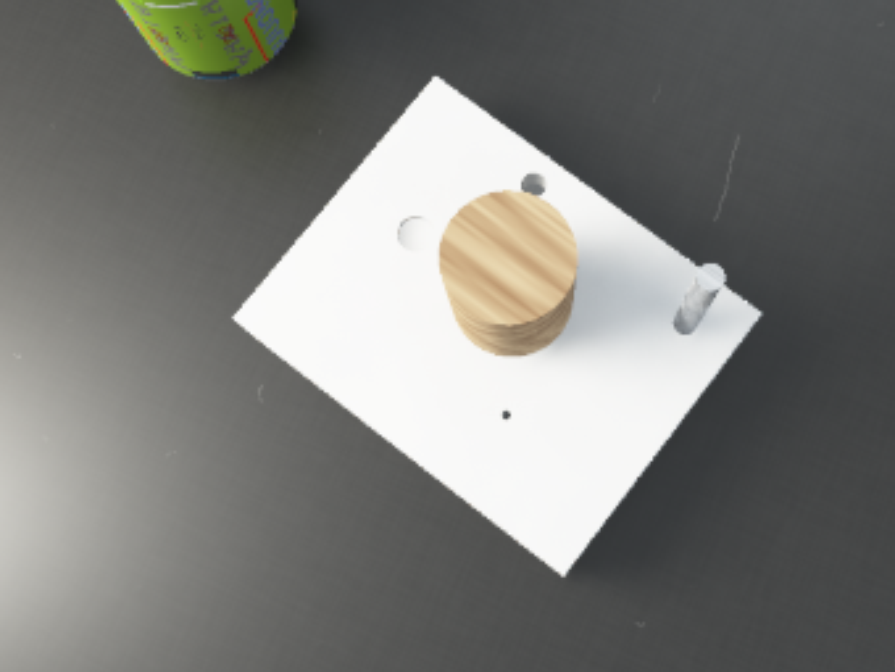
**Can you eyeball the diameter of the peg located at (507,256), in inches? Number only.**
2.0

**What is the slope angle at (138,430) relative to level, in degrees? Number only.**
0

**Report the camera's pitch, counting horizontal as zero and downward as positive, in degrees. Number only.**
76

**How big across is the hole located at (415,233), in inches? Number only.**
0.6

